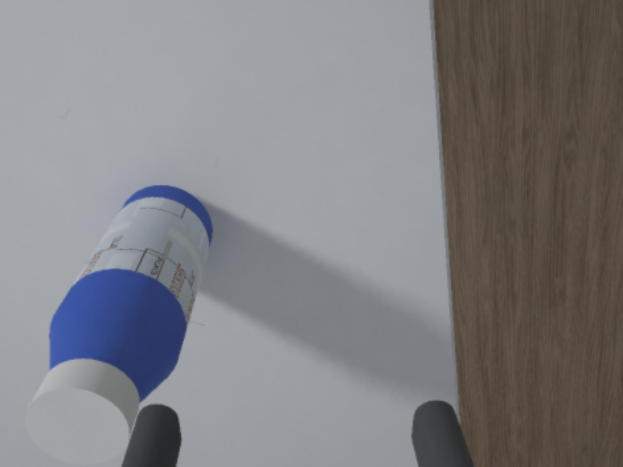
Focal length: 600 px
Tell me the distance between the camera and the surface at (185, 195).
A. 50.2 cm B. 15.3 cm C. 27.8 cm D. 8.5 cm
C

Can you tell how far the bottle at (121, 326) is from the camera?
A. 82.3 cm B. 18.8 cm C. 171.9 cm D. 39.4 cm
B

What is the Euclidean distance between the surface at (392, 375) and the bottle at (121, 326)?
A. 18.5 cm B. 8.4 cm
A

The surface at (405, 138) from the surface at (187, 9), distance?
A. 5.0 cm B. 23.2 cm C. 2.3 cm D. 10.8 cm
D

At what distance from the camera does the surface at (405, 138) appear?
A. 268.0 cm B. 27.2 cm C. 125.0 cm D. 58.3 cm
B

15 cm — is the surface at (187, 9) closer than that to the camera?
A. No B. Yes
A

